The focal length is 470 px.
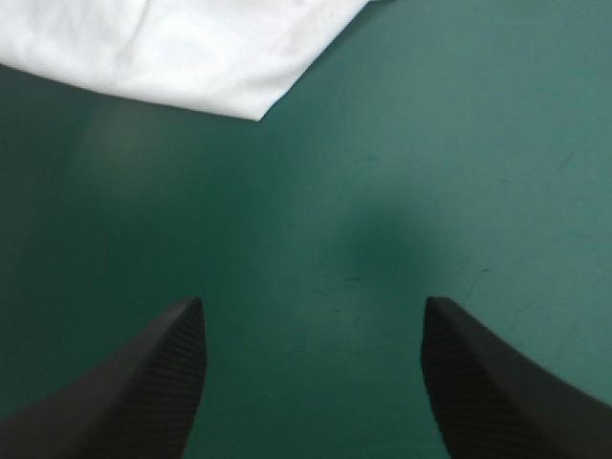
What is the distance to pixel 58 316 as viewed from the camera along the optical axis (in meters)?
0.331

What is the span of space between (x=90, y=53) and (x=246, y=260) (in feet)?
0.553

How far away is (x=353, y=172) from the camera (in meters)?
0.298

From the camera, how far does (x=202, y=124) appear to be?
314 millimetres

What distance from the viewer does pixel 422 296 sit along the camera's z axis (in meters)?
0.291

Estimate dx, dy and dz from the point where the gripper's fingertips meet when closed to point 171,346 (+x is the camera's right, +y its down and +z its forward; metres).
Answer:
(-0.029, -0.004, -0.026)

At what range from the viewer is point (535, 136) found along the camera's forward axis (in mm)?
281

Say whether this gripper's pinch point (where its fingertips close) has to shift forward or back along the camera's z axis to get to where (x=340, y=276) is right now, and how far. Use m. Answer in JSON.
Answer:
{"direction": "forward", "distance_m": 0.177}

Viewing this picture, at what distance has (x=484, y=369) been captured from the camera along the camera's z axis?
0.085m

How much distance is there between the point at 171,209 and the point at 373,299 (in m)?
0.145

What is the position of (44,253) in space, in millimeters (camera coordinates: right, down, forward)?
(-182, 33, 332)

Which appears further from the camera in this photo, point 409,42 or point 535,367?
point 409,42

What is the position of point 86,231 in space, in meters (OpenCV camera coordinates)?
(-0.150, 0.017, 0.327)

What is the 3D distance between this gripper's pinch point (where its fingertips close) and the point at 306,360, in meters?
0.193

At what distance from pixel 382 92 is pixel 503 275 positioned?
133 mm

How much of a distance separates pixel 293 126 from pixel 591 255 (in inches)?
7.62

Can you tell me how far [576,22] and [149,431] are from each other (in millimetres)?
304

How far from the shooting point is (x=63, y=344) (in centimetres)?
33.0

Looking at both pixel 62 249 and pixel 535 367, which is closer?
pixel 535 367

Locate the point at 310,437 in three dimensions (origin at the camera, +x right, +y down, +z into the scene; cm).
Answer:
(0.3, 14.7, 30.3)

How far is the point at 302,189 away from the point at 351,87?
7.1cm

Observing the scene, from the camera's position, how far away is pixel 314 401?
0.993 ft

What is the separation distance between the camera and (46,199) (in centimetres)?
33.2

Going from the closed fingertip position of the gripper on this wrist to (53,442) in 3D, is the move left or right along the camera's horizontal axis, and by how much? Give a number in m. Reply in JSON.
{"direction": "left", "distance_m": 0.034}

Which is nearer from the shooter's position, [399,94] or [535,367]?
[535,367]
